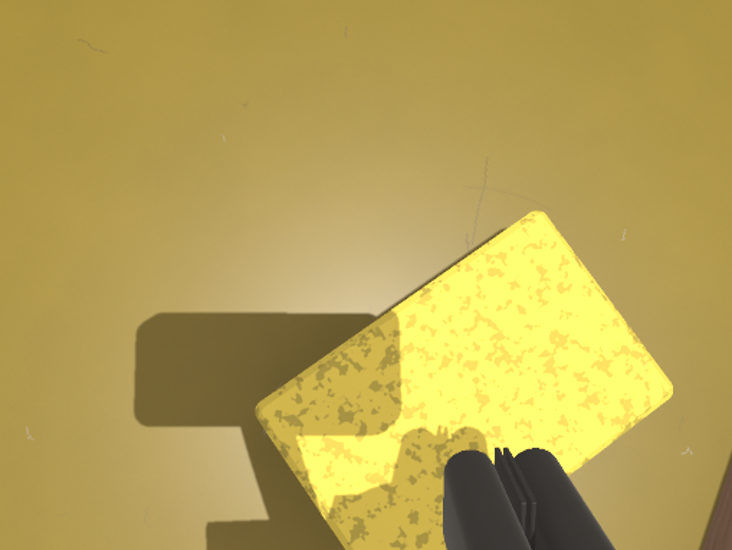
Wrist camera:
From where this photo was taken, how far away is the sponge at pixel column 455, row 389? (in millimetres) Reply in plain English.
The distance from the camera to the sponge at pixel column 455, row 389 is 178 millimetres.

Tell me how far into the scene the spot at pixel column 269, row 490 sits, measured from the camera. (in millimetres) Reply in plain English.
The depth of the spot at pixel column 269, row 490 is 199 millimetres.

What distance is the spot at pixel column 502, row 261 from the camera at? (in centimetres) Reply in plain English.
The range from the camera to the spot at pixel column 502, row 261 is 18.4 centimetres.

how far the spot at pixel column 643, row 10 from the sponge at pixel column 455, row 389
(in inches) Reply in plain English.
The distance of the spot at pixel column 643, row 10 from the sponge at pixel column 455, row 389 is about 6.1 inches.

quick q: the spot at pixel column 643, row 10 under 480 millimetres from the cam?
yes

